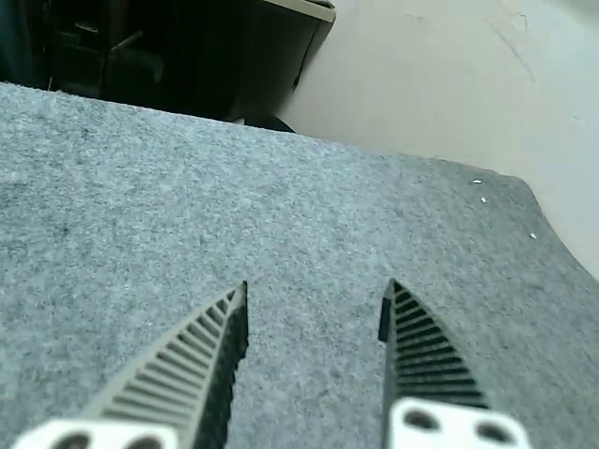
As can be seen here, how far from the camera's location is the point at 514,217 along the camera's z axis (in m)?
0.406

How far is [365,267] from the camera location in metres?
0.290

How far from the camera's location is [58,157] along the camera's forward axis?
260 mm

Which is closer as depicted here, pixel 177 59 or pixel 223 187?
pixel 223 187

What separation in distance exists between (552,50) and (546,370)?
1.124 feet

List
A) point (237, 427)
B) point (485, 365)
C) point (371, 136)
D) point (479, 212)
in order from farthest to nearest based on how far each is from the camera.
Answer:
point (371, 136)
point (479, 212)
point (485, 365)
point (237, 427)

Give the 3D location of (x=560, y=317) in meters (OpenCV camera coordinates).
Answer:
(0.200, 0.067, 0.323)

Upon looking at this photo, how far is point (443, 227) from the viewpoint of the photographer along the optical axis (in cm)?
35.4

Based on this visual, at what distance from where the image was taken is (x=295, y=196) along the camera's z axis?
31.6 centimetres

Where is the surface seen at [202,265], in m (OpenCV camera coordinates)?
(-0.055, 0.020, 0.245)

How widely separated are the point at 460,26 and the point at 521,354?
16.72 inches

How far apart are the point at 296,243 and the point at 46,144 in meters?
0.169

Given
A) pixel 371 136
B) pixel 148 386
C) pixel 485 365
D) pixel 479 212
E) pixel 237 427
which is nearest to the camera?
pixel 148 386

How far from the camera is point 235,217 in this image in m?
0.279

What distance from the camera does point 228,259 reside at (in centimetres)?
25.4

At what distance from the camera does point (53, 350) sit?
0.606ft

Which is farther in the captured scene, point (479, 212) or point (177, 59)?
point (177, 59)

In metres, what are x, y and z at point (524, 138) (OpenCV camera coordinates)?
(0.250, -0.101, 0.468)

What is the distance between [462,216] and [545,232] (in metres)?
0.095

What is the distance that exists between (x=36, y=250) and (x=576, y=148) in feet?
1.555

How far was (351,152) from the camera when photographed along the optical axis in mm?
388

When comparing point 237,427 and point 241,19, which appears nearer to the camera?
point 237,427

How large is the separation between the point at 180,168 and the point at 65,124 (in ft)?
0.258
